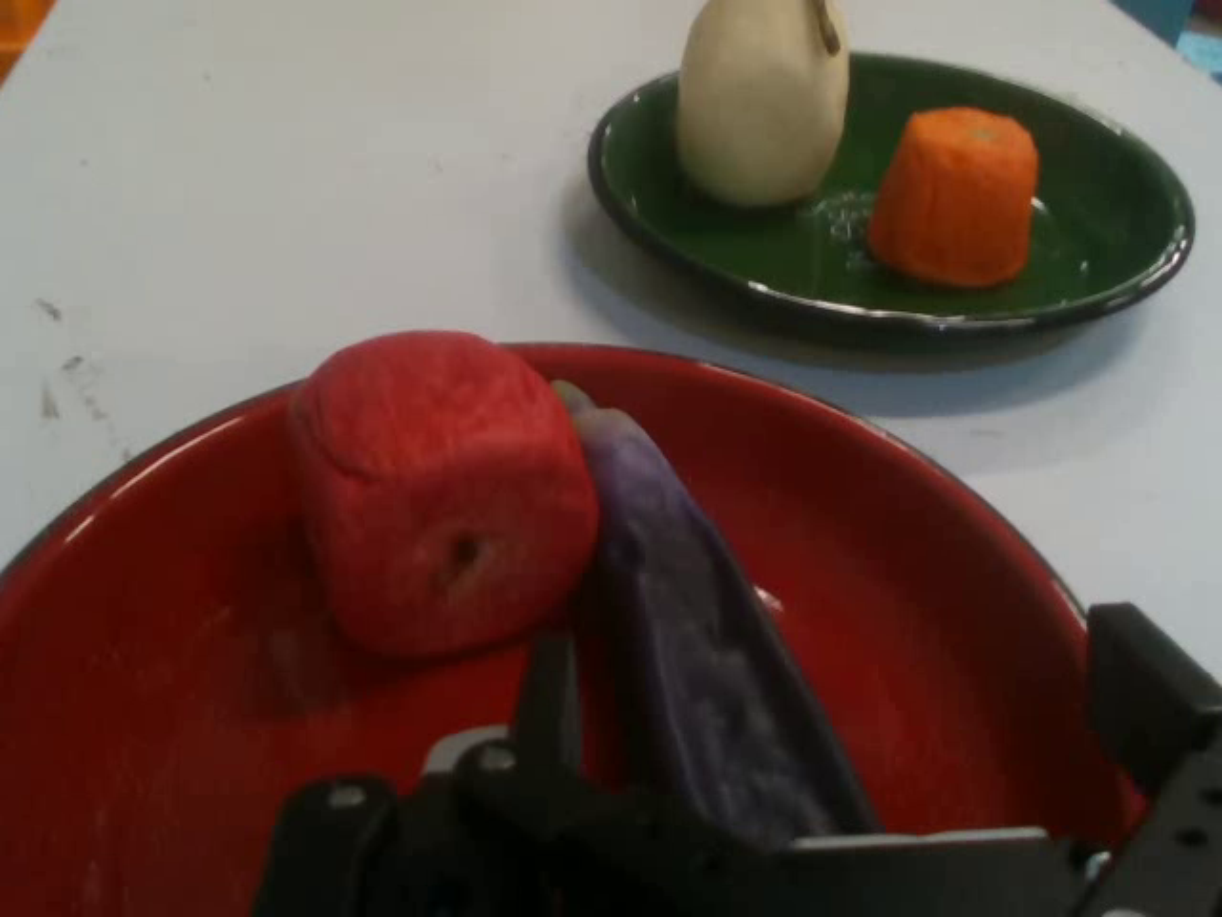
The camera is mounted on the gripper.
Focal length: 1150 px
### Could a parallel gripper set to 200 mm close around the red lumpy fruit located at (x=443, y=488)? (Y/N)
Y

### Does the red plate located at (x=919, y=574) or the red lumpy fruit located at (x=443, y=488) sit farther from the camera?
The red plate

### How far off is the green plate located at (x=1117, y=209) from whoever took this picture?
446 mm

